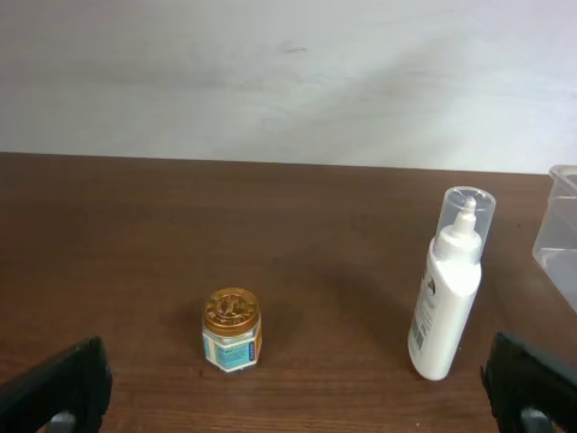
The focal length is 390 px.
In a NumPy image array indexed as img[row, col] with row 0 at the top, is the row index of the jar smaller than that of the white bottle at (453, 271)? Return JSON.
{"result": "no"}

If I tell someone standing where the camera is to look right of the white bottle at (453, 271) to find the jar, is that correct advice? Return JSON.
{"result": "no"}

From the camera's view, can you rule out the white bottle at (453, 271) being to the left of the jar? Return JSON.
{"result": "yes"}

